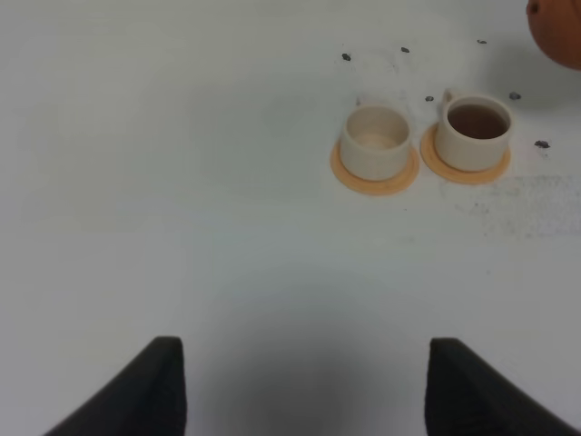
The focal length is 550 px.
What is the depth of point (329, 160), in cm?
46.3
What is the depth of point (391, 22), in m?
0.578
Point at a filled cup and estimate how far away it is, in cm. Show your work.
Pixel: (472, 133)
Edge pixels: (466, 170), (482, 96)
Size in the image = √((482 - 466)² + (170 - 96)²) = 76 px
Real size ≈ 6.3 cm
Distance from the camera = focal length · real size / size in the image = 550 · 6.3 / 76 = 45.6 cm
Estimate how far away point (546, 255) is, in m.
0.405
